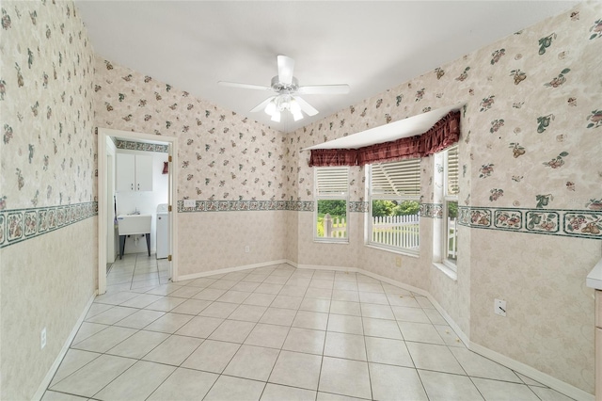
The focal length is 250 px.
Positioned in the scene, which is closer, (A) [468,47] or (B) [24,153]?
(B) [24,153]

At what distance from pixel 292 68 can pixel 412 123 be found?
5.15 ft

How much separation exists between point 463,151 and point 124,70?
412cm

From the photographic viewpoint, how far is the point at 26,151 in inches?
55.0

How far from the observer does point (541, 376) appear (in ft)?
5.56

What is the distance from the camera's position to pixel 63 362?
1832 millimetres

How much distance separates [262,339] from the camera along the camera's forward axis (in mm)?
2154

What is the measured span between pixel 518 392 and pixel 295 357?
4.88 feet

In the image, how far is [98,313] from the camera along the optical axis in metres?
2.61

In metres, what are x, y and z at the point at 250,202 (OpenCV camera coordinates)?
(-0.88, 0.04, 4.31)

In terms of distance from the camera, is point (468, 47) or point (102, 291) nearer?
point (468, 47)

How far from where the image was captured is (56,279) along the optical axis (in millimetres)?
1804

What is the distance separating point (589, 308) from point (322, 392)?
1745 millimetres

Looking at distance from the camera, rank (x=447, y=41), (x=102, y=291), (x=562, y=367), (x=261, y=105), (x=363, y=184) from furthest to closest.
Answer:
(x=363, y=184) → (x=102, y=291) → (x=261, y=105) → (x=447, y=41) → (x=562, y=367)

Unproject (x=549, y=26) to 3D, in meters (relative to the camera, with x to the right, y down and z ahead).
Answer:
(1.69, -1.18, 1.68)

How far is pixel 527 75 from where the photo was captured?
177 cm

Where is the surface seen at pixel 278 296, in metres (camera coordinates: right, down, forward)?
(-0.28, 1.21, 3.09)

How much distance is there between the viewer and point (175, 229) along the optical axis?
3.61 metres

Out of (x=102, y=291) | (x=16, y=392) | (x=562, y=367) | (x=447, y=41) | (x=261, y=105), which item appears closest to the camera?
(x=16, y=392)

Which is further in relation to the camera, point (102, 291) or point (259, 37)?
point (102, 291)

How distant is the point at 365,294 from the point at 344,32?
2879 mm

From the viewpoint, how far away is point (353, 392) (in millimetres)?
1564

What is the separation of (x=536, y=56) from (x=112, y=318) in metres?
4.28
